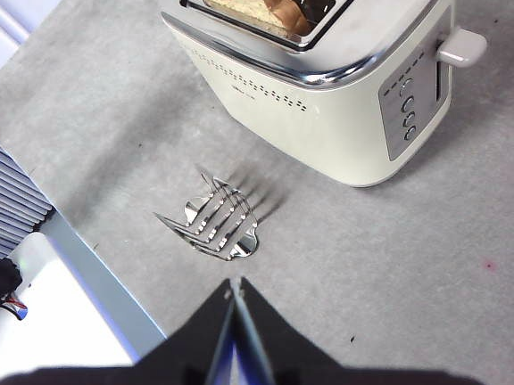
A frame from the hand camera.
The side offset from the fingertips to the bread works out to 3.1 cm right.
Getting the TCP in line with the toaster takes 7.8 cm right and 4.7 cm up.
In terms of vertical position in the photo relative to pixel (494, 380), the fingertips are further up.
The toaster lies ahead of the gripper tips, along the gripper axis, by 18.5 cm.
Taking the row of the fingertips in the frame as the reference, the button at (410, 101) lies above it.
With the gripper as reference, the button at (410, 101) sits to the right.
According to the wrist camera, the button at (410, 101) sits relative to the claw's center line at 3.7 cm up.
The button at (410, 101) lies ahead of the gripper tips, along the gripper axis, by 22.6 cm.
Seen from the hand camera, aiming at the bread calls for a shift up.
